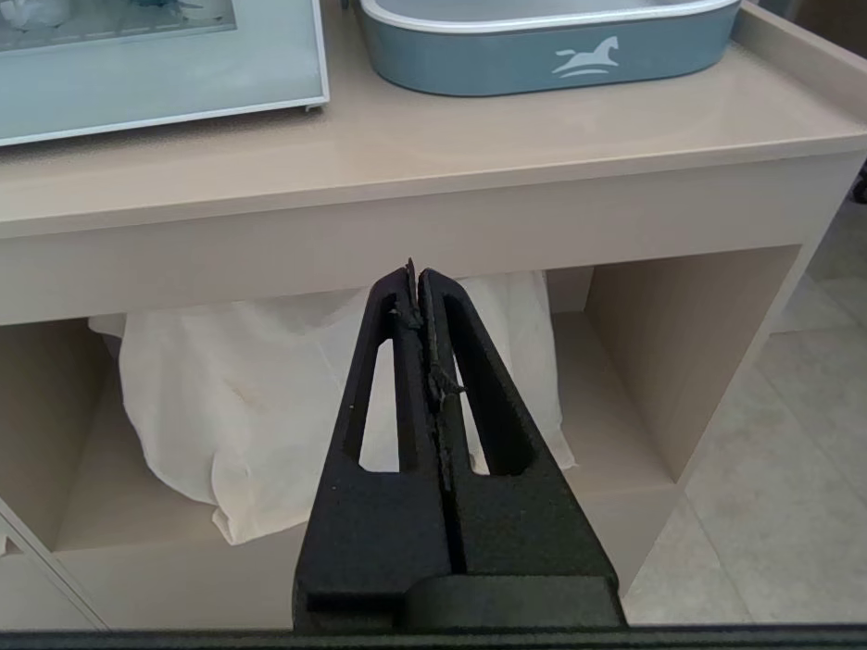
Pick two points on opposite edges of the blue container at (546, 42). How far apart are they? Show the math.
True span ≈ 31.3 cm
Edges: (367, 42), (728, 42)
Span in the image = 728 − 367 = 361 px
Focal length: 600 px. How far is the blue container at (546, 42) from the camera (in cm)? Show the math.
Depth = focal length × true span / span in the image = 600 × 31.3 / 361 = 52.0 cm
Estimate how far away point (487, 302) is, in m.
0.614
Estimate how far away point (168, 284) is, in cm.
47.7
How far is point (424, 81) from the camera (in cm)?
51.6
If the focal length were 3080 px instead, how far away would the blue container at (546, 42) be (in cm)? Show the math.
Depth = focal length × true span / span in the image = 3080 × 31.3 / 361 = 267.0 cm
